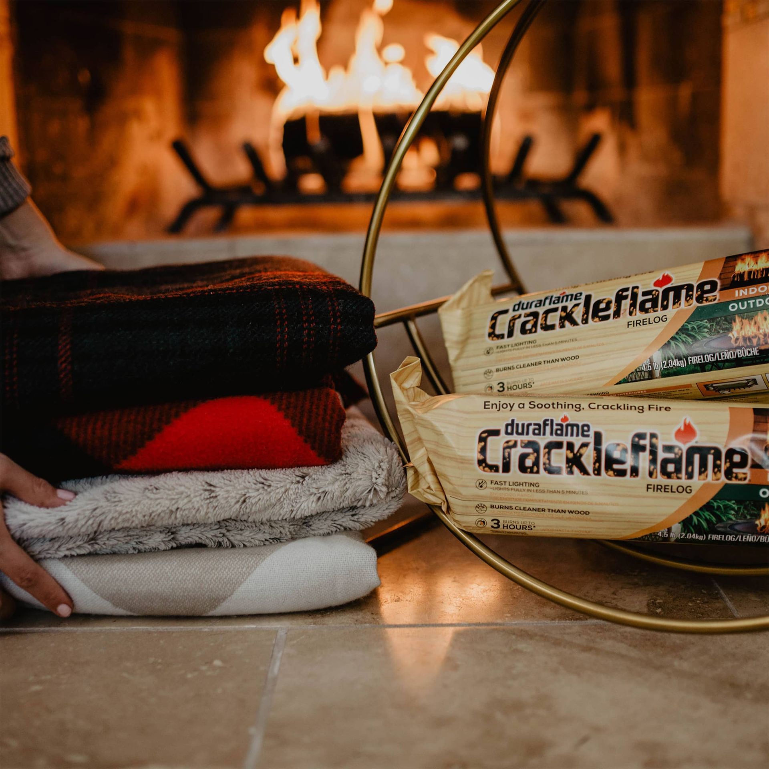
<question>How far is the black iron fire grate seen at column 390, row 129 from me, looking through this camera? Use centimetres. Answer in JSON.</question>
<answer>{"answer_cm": 158.1}</answer>
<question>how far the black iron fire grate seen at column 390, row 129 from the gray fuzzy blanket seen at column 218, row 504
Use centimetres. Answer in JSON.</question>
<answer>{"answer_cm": 85.4}</answer>
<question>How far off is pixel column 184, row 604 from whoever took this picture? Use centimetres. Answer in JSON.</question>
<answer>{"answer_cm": 88.1}</answer>
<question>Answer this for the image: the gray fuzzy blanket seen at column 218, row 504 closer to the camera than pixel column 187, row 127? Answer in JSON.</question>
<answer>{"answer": true}</answer>
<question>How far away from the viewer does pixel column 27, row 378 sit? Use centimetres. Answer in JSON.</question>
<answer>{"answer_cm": 84.9}</answer>
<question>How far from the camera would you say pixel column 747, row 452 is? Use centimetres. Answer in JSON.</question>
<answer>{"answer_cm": 84.2}</answer>
